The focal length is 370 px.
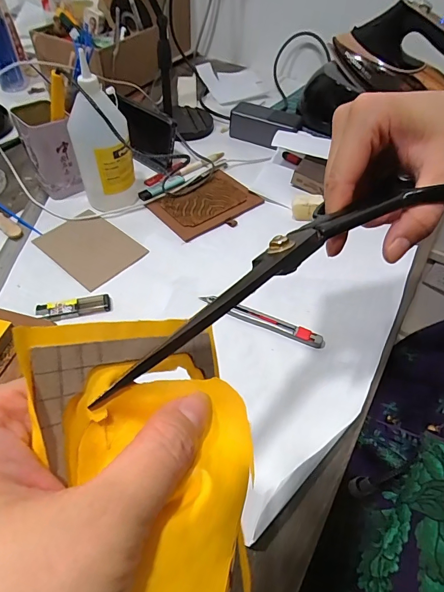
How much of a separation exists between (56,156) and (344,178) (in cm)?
46.8

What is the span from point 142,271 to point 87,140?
19.9cm

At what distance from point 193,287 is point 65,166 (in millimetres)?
283

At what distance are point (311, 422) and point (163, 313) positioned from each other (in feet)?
0.680

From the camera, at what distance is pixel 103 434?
130mm

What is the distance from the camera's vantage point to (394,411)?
40.2 centimetres

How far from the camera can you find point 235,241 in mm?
531

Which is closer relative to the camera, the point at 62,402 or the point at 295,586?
the point at 62,402

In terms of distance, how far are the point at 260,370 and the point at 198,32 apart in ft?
3.214

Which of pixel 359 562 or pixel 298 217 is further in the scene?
pixel 298 217

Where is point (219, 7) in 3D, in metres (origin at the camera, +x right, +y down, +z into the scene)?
(-0.007, -0.720, 0.925)

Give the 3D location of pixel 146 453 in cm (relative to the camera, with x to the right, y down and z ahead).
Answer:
(-2.2, 4.7, 11.0)

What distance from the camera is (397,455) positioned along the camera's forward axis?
361mm

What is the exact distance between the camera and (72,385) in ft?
0.401

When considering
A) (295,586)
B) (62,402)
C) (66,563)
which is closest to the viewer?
(66,563)

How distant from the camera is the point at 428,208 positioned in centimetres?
20.5

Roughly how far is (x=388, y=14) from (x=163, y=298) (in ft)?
2.165

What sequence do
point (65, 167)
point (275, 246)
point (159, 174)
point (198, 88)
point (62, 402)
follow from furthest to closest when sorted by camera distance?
1. point (198, 88)
2. point (159, 174)
3. point (65, 167)
4. point (275, 246)
5. point (62, 402)

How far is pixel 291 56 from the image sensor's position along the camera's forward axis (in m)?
0.930

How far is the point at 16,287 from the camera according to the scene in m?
0.464

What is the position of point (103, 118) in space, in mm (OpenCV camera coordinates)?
(-150, -224, 466)

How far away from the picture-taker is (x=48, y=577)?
78mm

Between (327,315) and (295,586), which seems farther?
(327,315)
